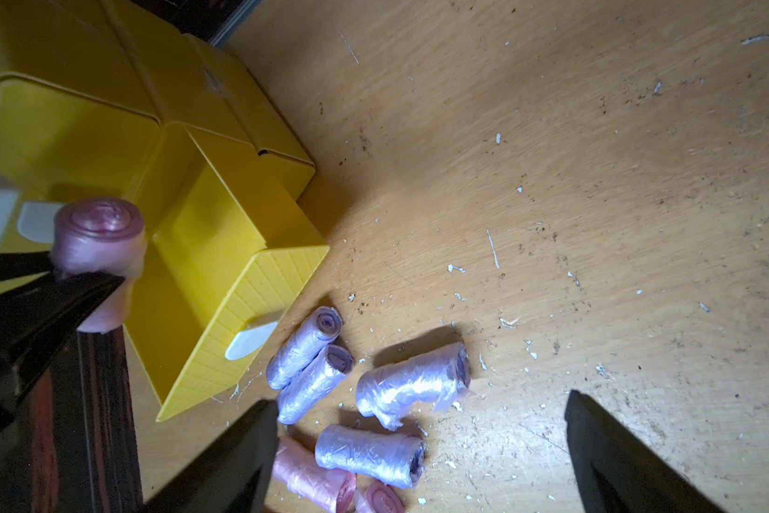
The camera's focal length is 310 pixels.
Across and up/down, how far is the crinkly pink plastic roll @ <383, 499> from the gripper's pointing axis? Left 1.3 inches, down 9.8 inches
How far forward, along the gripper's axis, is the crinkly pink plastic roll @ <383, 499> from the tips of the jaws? 3.8 inches
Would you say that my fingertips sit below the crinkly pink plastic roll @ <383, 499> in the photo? No
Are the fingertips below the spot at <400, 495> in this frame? No
